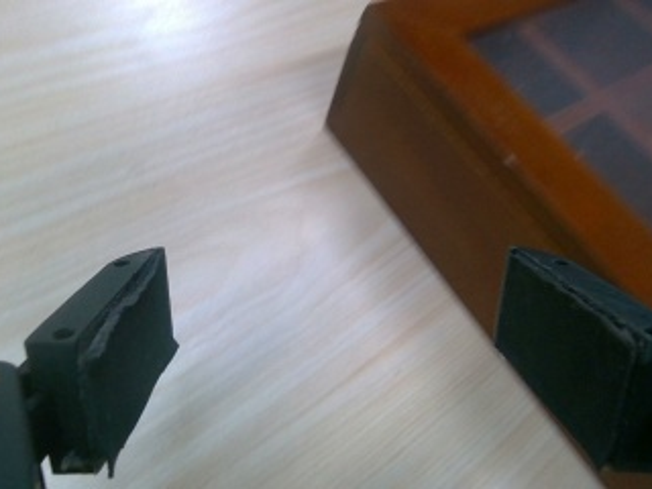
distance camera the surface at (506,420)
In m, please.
0.160

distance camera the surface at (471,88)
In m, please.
0.145

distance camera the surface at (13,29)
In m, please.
0.186

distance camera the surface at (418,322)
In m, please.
0.168

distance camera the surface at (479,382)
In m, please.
0.164

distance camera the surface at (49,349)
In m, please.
0.061

